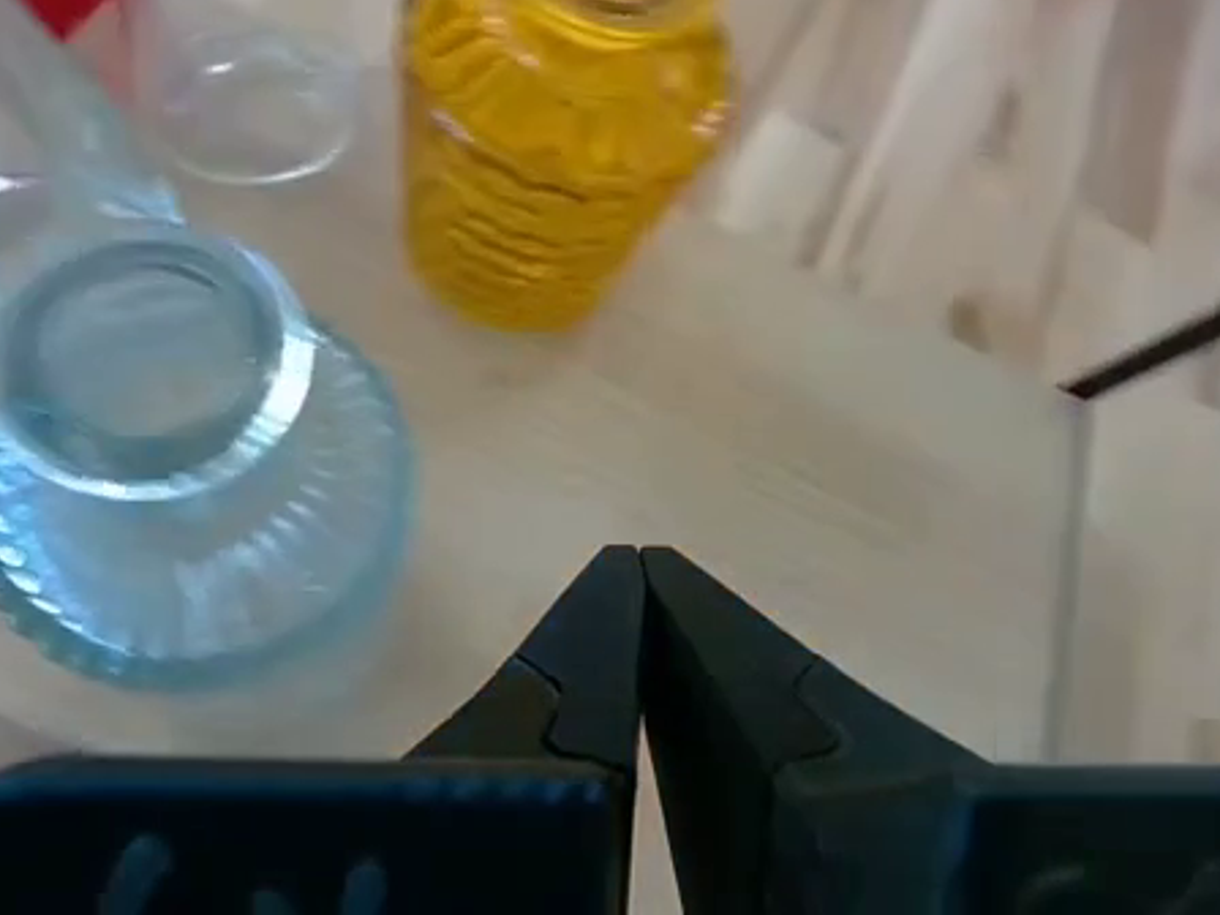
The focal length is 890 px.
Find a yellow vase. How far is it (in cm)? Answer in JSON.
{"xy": [570, 80], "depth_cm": 16.3}
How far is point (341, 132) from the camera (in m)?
0.252
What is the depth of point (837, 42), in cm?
37.9
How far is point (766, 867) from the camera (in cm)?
6.1
